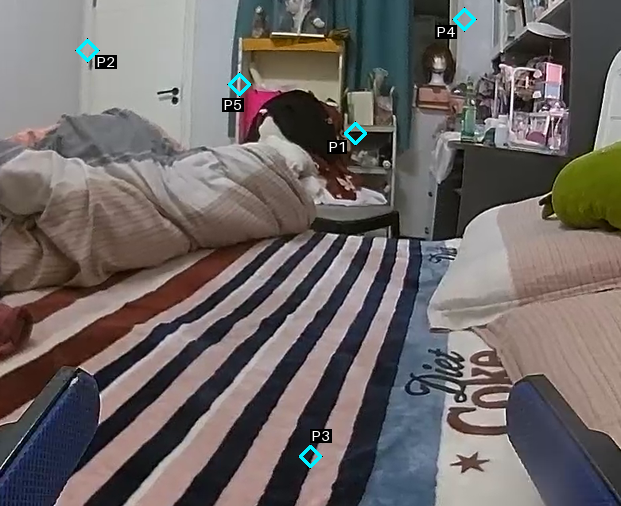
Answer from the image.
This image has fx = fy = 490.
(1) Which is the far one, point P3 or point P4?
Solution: Probably point P4.
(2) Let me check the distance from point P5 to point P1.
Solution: About 0.8 m.
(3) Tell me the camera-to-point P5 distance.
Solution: Maybe 2.9 m.
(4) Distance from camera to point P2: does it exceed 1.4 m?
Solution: yes
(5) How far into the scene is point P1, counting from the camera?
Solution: Approximately 2.8 m.
